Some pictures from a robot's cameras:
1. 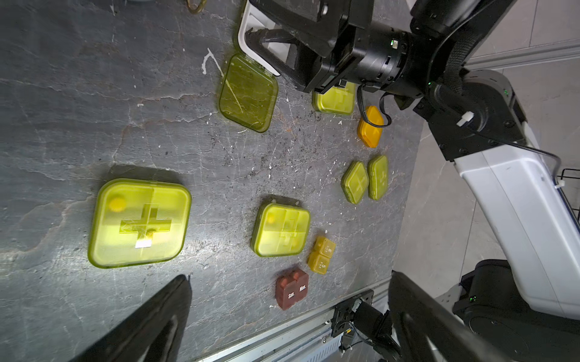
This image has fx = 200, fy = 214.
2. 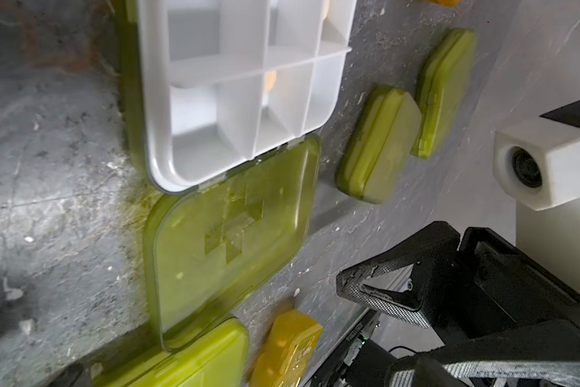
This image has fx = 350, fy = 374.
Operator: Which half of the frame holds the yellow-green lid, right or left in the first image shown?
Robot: Left.
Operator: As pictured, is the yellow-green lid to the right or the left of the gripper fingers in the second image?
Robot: Right.
